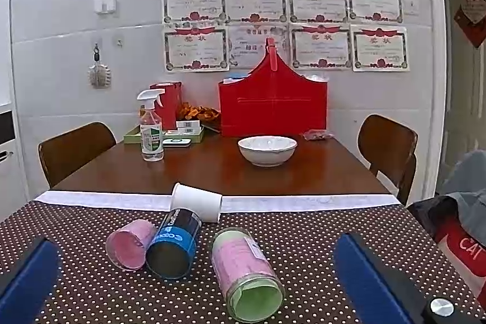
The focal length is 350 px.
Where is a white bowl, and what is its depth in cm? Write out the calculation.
Position in the image: (266, 151)
Edge pixels: (241, 151), (294, 151)
Span in pixels = 294 - 241 = 53 px
True span: about 14.9 cm
Depth = focal length * true span / span in pixels = 350 * 14.9 / 53 = 98.4 cm
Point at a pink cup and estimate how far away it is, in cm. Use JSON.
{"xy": [127, 244], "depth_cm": 49.2}
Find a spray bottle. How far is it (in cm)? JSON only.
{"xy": [152, 126], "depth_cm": 104.6}
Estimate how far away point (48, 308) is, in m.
0.397
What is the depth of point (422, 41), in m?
1.319
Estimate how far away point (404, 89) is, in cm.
139.0
